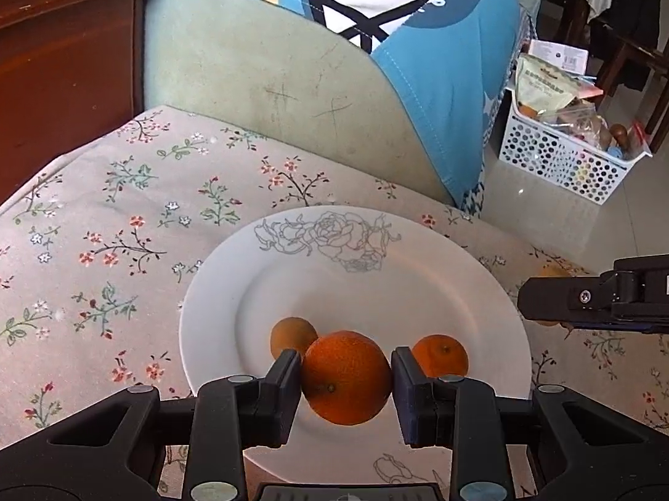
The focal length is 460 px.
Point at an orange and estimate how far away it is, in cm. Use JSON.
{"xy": [344, 368], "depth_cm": 13.4}
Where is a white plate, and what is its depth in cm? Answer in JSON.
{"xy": [374, 274], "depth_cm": 30.2}
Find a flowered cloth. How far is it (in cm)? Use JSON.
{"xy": [53, 311], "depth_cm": 23.5}
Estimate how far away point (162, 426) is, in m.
0.088
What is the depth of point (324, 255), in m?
0.305
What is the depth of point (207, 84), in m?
0.389
